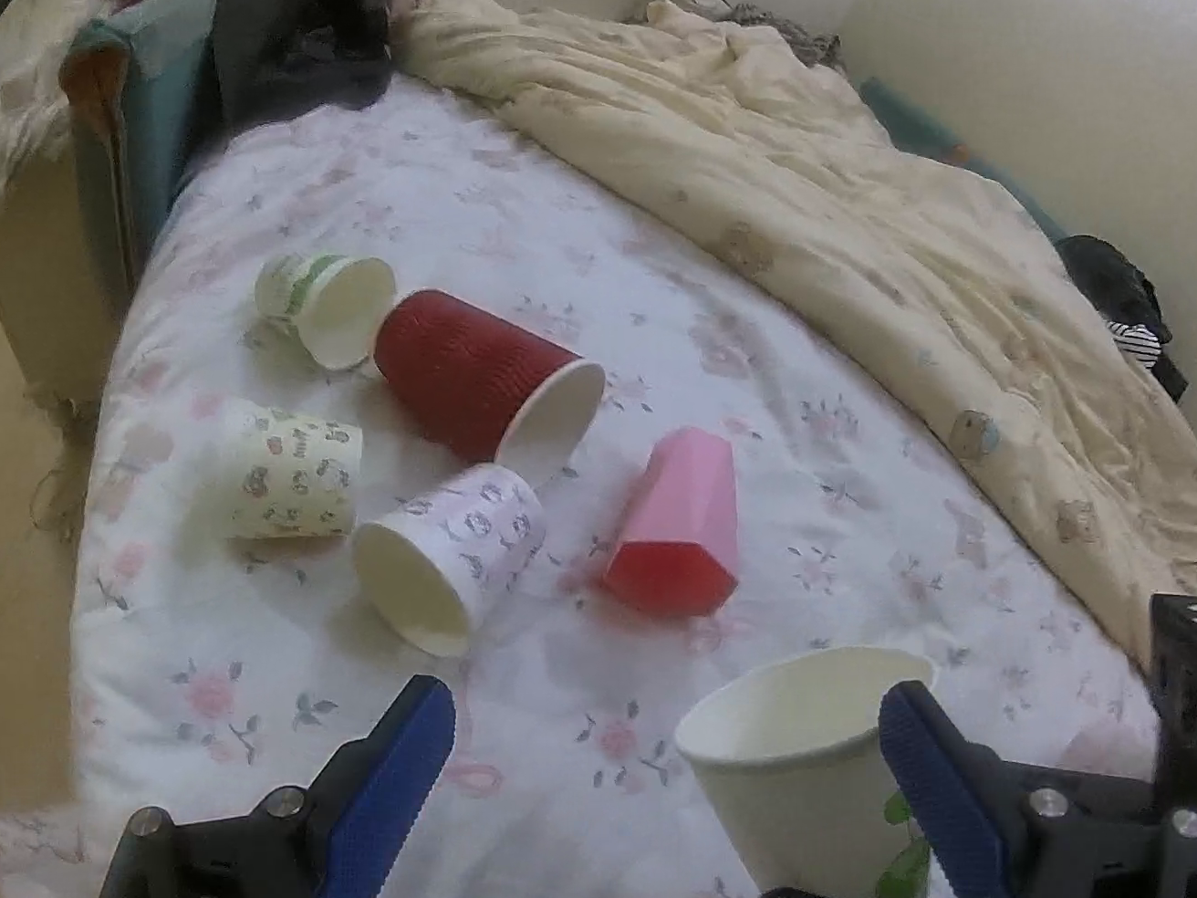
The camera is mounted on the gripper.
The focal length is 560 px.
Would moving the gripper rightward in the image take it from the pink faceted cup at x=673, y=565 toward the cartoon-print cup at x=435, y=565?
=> No
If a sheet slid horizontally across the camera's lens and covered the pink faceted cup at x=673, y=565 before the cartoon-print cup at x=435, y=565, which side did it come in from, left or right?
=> Right
